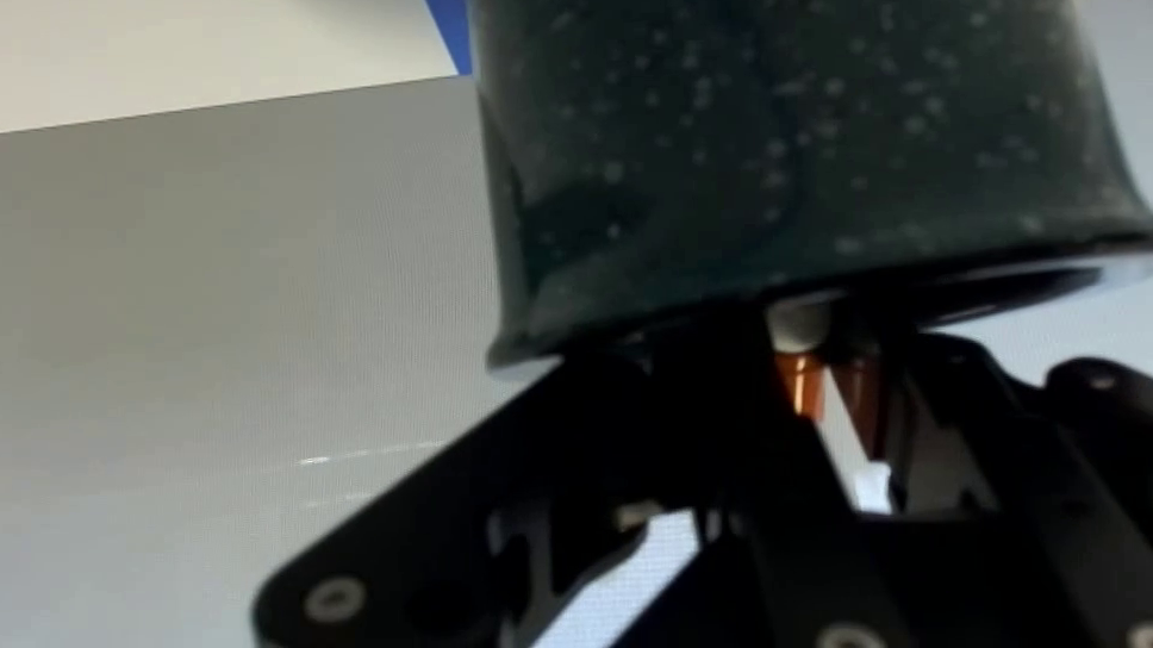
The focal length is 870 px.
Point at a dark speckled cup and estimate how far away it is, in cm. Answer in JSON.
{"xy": [793, 107], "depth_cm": 9.6}
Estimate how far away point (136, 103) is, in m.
0.220
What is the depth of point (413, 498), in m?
0.096
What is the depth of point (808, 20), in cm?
10.0
